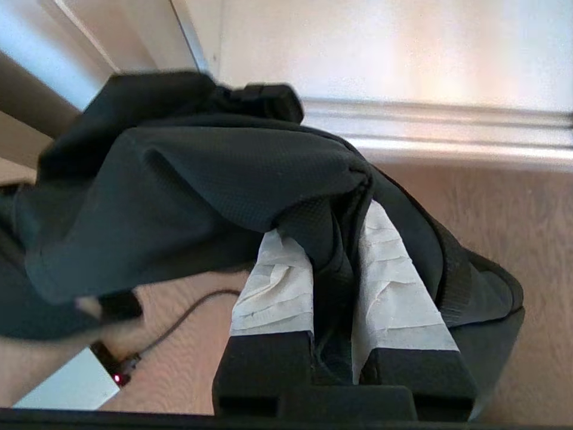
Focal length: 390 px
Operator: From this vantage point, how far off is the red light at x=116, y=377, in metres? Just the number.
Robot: 0.724
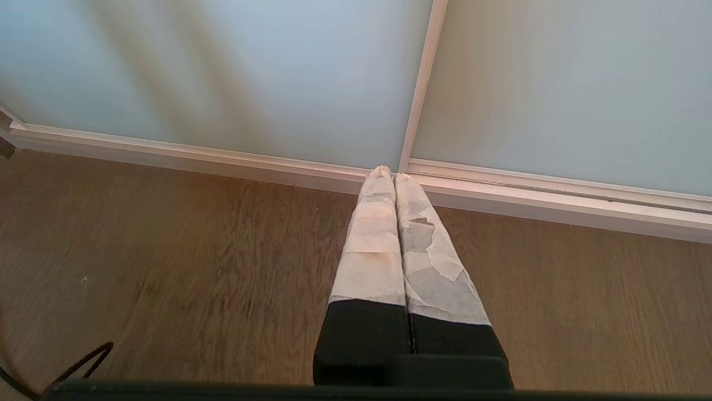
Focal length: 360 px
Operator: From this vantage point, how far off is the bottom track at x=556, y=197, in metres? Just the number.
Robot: 0.707
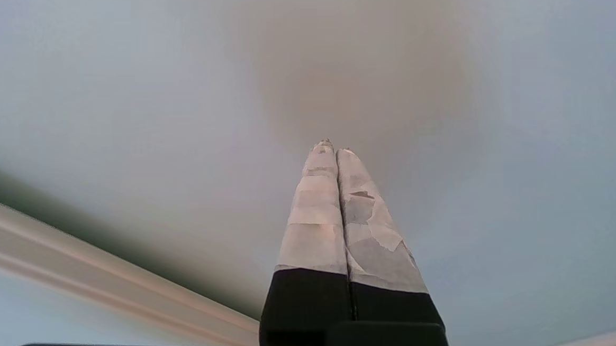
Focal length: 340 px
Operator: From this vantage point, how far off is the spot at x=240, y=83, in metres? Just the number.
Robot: 0.224
